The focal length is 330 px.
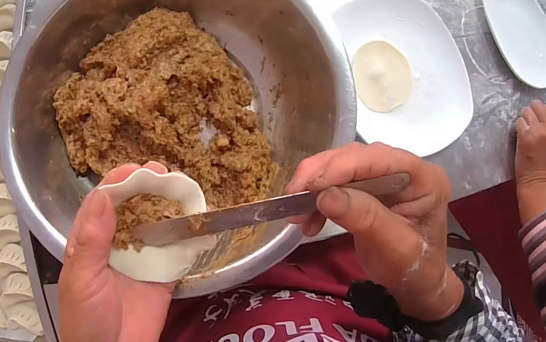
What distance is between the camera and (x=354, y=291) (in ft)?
0.89

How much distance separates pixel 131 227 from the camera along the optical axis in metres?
0.17

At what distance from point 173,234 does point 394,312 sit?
19.6 centimetres

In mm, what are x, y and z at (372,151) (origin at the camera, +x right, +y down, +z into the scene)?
(49, -9, 158)

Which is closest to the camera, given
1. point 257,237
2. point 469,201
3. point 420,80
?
point 257,237

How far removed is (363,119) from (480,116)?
17.6cm

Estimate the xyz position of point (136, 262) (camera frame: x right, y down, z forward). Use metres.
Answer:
(-0.080, 0.055, 0.180)

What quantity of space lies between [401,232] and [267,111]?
187 mm

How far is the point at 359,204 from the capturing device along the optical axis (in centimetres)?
15.8

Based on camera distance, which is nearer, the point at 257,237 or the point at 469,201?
the point at 257,237

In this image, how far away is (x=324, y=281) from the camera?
1.137ft

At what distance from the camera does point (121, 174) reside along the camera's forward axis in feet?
0.52

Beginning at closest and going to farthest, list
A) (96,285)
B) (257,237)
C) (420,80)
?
(96,285), (257,237), (420,80)

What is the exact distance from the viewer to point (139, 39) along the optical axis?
0.786ft

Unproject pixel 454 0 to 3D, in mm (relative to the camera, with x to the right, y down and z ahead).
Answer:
(254, -226, 356)

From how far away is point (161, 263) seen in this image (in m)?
0.18

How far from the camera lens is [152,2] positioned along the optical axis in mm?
280

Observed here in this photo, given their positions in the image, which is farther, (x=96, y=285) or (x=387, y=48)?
(x=387, y=48)

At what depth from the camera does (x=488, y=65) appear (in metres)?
0.36

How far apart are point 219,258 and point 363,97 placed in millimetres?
204

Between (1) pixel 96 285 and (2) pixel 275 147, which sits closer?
(1) pixel 96 285

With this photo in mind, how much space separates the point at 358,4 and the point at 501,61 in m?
0.23

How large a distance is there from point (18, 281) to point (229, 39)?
1.075 feet
